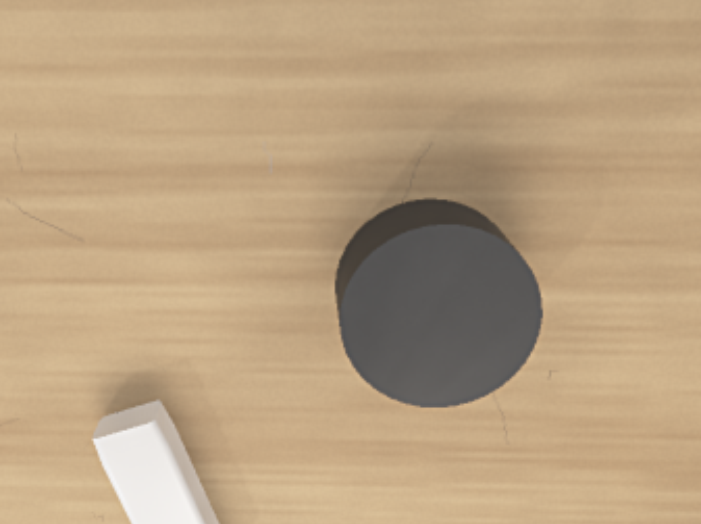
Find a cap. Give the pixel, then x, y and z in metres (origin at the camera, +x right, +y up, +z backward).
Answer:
(435, 304), at (0.014, -0.007, -0.133)

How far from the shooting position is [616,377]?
0.523ft

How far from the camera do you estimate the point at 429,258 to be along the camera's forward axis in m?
0.13

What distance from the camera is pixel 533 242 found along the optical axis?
148mm

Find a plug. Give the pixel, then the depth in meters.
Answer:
(169,510), 0.153 meters

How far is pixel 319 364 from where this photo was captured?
0.505 ft

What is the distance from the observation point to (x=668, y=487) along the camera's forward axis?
170mm
